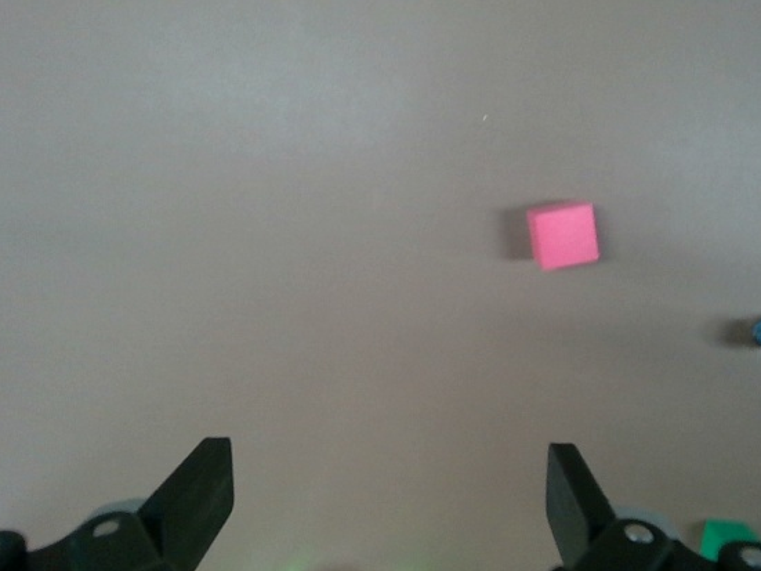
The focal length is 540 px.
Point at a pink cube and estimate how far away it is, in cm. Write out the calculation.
Pixel: (562, 228)
Endpoints: (531, 240), (596, 229)
Size in the image = √((596 - 531)² + (240 - 229)²) = 66 px
Real size ≈ 6.8 cm
Distance = focal length × real size / size in the image = 540 × 6.8 / 66 = 55.6 cm
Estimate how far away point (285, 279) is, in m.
0.647
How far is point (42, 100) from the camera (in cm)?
61.9
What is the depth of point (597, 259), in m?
0.620
